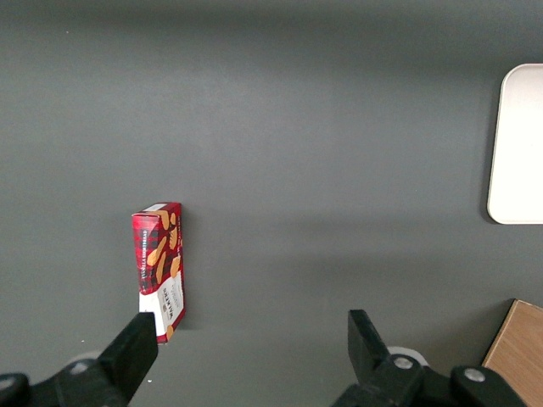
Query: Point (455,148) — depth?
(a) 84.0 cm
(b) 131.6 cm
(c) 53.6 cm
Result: c
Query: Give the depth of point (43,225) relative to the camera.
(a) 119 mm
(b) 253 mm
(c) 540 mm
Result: c
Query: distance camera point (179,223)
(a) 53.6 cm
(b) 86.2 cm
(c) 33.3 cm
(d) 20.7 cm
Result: a
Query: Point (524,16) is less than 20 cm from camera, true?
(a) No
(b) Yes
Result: a
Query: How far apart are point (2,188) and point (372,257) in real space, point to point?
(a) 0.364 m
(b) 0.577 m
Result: b
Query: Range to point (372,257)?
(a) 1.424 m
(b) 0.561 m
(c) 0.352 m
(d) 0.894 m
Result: b
